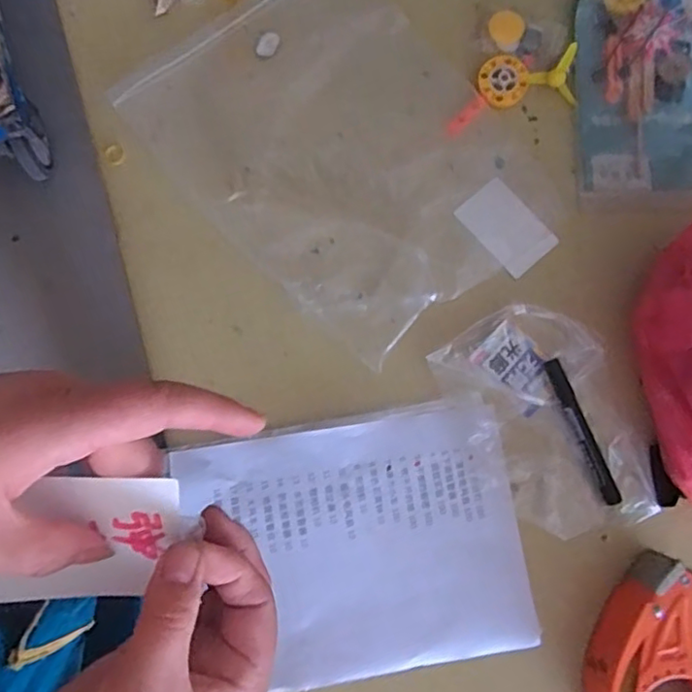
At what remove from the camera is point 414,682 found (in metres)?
0.528

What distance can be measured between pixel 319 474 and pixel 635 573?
28.8cm

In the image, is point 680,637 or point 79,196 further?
point 79,196

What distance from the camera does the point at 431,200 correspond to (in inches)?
23.09

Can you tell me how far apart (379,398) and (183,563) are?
1.039 ft

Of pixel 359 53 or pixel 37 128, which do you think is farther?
pixel 37 128

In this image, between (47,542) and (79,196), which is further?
(79,196)

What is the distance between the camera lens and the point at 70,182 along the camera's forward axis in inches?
59.71

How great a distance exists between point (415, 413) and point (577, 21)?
440mm

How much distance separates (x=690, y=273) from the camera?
490 mm

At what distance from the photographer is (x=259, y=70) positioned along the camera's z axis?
0.625m

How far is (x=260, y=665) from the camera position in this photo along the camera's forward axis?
0.271 m

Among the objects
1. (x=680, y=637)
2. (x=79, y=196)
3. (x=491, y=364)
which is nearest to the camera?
(x=680, y=637)

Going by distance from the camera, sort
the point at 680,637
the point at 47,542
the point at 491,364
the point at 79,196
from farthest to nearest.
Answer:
the point at 79,196, the point at 491,364, the point at 680,637, the point at 47,542

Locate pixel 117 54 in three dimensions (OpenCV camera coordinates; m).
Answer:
(-0.233, -0.298, 0.634)

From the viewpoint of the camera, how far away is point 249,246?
0.594 m

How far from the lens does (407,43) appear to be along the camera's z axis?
0.627 meters

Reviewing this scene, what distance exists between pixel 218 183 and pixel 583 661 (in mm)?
541

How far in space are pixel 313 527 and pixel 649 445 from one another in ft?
1.017

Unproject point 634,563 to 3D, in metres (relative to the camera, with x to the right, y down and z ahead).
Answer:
(0.254, 0.191, 0.531)

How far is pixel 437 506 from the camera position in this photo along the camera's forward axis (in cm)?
54.6

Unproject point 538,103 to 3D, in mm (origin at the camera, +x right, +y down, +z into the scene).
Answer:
(196, -248, 618)

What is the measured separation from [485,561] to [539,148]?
404 mm
